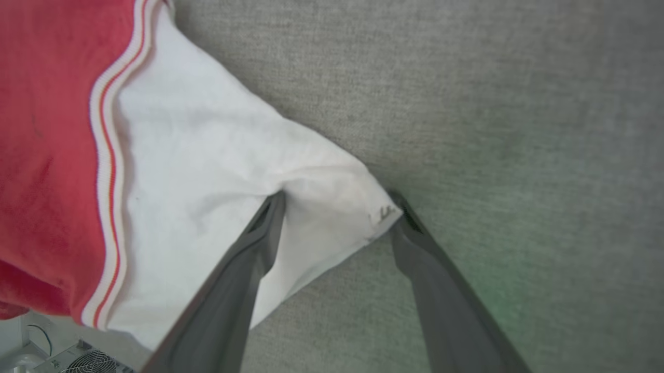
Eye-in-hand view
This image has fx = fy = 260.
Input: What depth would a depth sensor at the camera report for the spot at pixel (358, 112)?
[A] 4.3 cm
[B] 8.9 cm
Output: [B] 8.9 cm
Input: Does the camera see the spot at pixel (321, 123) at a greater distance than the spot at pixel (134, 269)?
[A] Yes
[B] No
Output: [B] No
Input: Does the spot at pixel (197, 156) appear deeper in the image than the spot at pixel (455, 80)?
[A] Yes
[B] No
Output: [A] Yes
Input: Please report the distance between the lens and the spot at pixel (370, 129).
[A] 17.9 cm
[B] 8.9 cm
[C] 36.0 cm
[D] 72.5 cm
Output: [B] 8.9 cm
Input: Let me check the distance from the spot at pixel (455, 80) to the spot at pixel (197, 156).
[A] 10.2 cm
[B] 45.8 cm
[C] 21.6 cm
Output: [A] 10.2 cm
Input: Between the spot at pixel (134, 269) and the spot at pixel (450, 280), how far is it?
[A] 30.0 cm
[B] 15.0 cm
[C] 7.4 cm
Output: [B] 15.0 cm
